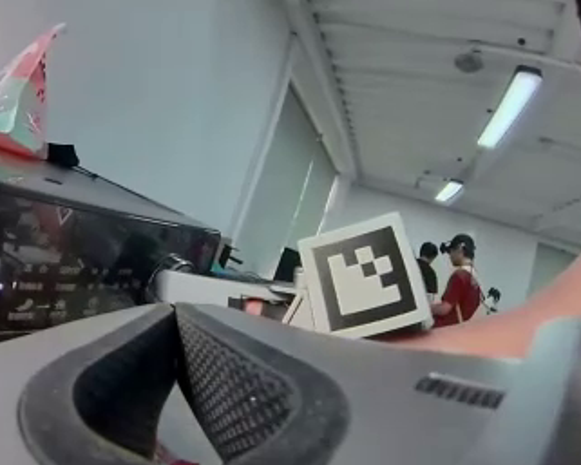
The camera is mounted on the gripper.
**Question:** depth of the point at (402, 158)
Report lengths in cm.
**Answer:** 464 centimetres

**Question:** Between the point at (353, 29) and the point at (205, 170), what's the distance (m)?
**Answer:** 1.81 metres

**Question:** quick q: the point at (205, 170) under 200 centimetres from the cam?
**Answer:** yes

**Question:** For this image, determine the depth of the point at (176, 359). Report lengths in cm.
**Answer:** 10 centimetres

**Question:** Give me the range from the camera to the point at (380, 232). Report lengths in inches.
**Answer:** 7 inches

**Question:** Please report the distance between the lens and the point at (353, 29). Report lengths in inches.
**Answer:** 80 inches

